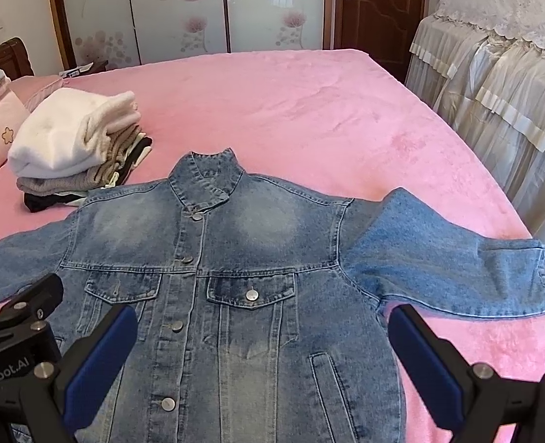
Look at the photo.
the surface at column 216, row 441 depth	26 centimeters
range to the surface at column 335, row 435	26 centimeters
the surface at column 467, row 316/the surface at column 400, row 199 farther from lens	The surface at column 400, row 199
straight-line distance the surface at column 42, row 93 to the surface at column 400, row 199	162 centimeters
the surface at column 295, row 185-the surface at column 42, row 93 closer to camera	The surface at column 295, row 185
the surface at column 295, row 185 to the surface at column 216, row 441 dist	44 centimeters
